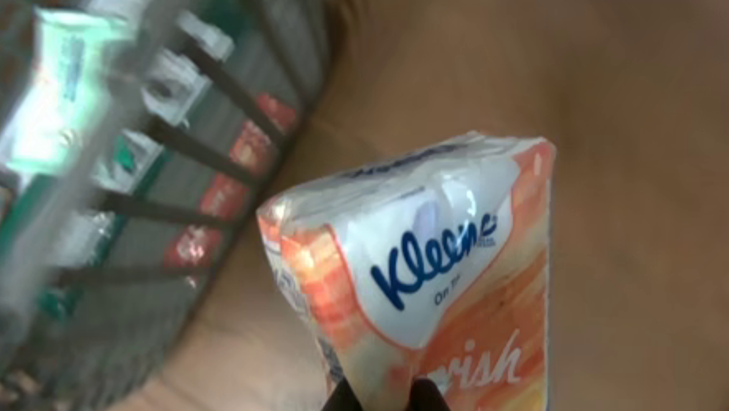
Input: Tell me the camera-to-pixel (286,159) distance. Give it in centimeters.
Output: roughly 46.4 centimetres
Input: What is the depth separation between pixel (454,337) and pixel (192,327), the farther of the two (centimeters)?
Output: roughly 35.5 centimetres
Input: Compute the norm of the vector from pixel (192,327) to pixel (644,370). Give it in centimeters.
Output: roughly 36.5 centimetres
